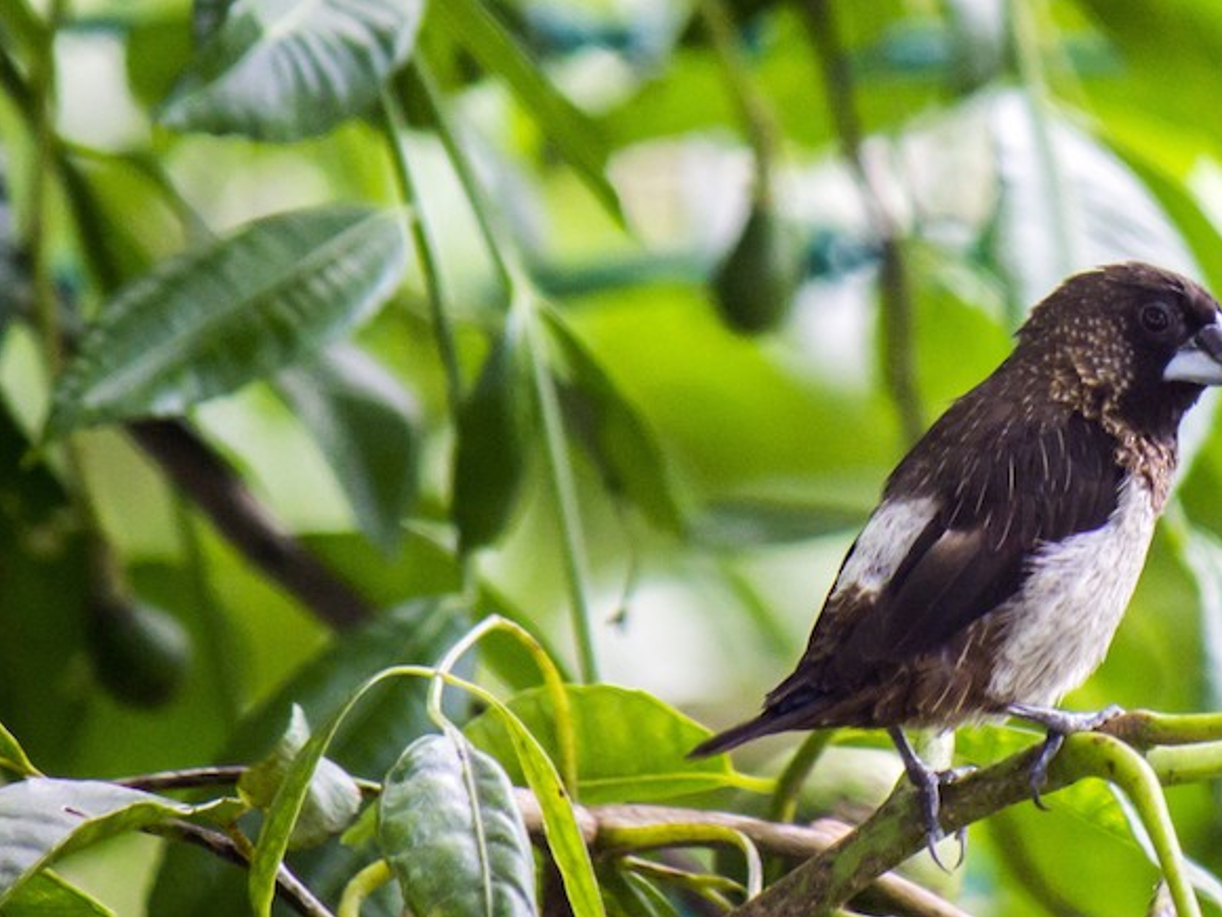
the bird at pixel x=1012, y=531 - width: 40 mm
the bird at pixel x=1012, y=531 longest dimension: 105 mm
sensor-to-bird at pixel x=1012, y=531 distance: 522 mm
